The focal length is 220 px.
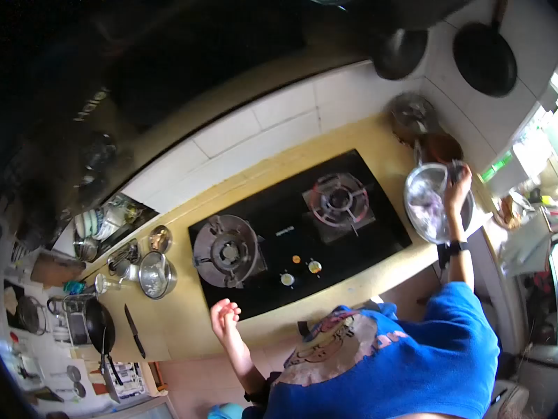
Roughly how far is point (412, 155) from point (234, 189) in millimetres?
736

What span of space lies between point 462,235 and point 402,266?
0.246 metres

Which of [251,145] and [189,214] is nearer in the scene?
[251,145]

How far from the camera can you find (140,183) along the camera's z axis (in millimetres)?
636

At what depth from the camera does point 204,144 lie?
2.040ft

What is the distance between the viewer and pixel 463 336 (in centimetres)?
15.3

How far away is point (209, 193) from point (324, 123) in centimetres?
51.8

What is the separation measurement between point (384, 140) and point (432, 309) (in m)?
0.672

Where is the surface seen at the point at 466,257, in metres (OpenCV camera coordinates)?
(0.432, 0.112, 0.345)

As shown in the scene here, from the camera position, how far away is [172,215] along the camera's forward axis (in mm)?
856

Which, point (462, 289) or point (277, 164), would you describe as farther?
point (277, 164)

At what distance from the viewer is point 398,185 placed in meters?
0.704

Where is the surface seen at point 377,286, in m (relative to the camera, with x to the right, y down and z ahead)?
(0.308, 0.244, 0.594)

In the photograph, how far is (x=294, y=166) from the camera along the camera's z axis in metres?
0.804

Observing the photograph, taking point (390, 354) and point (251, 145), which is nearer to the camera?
point (390, 354)

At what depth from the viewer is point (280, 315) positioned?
2.147ft

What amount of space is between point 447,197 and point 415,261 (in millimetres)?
249

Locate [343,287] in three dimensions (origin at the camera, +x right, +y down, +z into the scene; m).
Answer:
(0.206, 0.253, 0.636)

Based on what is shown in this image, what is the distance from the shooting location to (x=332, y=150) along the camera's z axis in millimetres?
778

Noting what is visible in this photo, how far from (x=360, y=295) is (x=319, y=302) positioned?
0.443 feet

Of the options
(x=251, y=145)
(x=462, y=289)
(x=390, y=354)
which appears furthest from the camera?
(x=251, y=145)

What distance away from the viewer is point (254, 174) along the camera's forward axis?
2.665ft

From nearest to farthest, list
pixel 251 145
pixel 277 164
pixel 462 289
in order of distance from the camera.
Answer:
1. pixel 462 289
2. pixel 251 145
3. pixel 277 164
